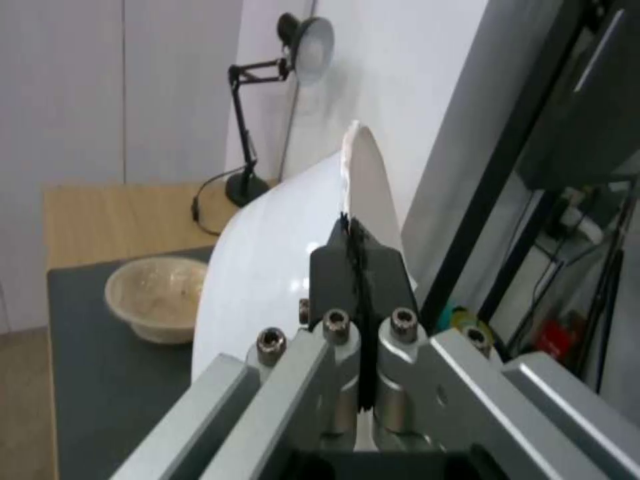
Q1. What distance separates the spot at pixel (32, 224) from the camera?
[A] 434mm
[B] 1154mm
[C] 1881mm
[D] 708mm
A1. B

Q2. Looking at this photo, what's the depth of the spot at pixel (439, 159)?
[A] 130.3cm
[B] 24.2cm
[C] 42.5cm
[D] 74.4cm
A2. D

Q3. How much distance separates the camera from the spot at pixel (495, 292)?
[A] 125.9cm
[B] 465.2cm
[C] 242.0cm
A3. A

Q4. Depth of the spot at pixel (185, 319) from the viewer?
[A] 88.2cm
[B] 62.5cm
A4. B

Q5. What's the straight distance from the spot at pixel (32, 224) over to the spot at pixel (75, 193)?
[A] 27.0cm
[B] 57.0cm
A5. B

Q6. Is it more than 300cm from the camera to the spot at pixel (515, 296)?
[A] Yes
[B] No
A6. B

